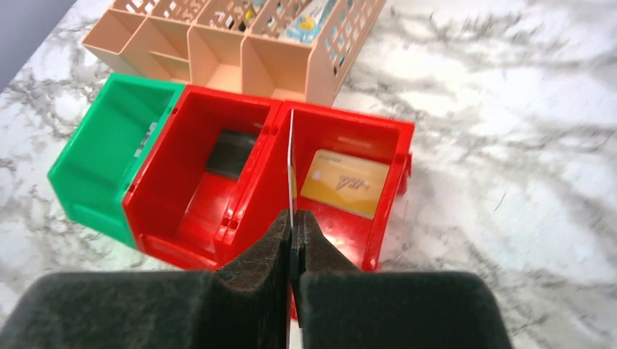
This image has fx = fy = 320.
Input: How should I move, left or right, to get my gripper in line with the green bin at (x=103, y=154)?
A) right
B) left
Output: B
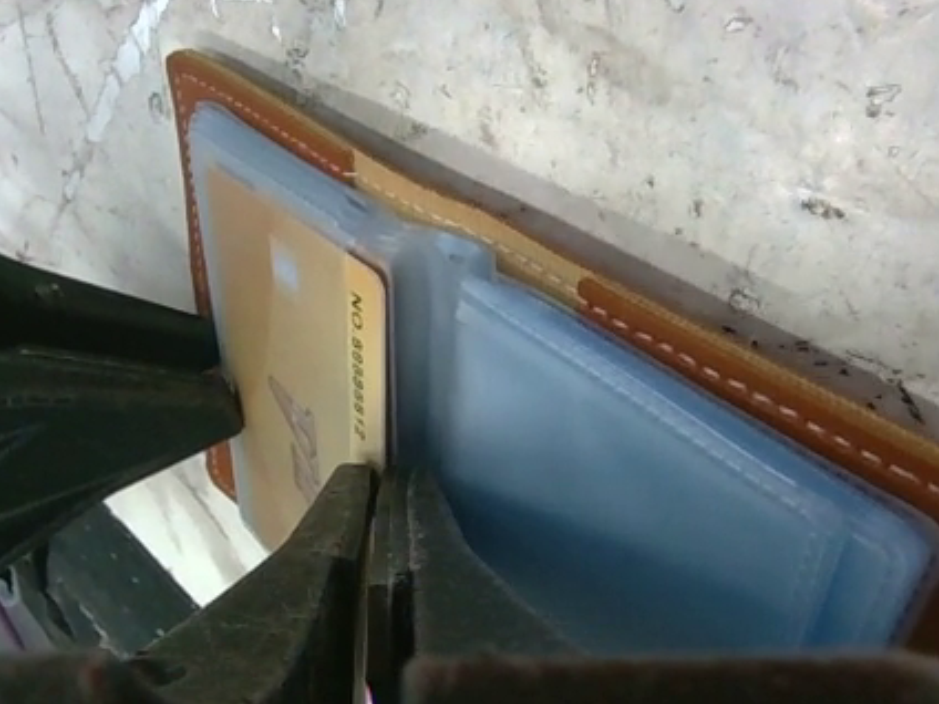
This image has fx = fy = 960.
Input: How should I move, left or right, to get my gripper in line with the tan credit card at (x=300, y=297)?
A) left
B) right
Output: A
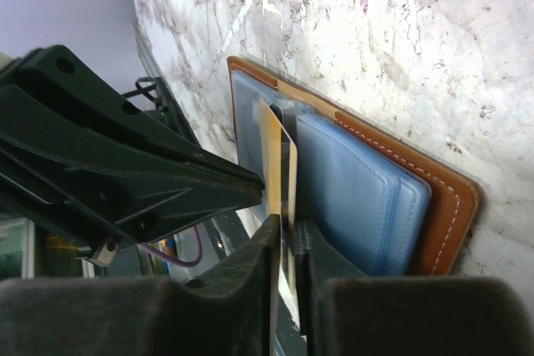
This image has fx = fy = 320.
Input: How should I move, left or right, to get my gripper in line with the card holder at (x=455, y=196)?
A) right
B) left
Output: A
